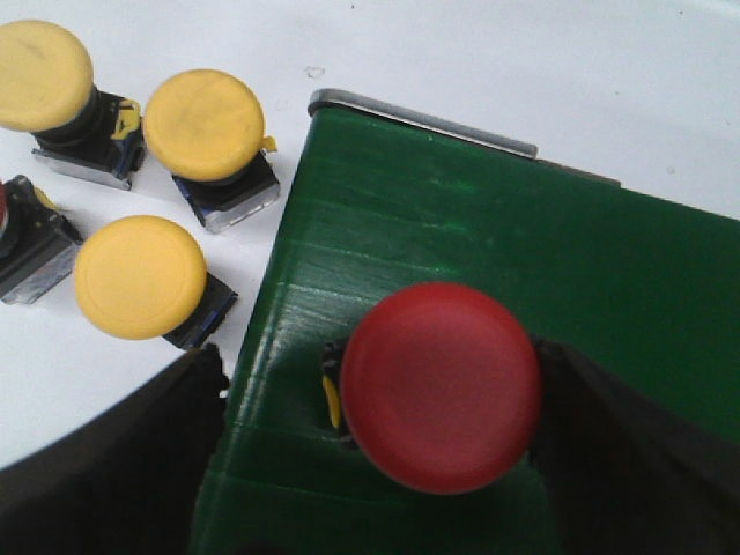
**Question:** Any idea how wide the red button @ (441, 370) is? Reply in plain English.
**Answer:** Looks like 3.8 centimeters.

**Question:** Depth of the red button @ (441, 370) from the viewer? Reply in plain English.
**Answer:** Approximately 10.5 centimeters.

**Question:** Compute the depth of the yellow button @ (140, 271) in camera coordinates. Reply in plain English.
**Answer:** Roughly 17.1 centimeters from the viewpoint.

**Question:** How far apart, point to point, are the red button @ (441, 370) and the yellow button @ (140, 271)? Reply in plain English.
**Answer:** Around 10.7 centimeters.

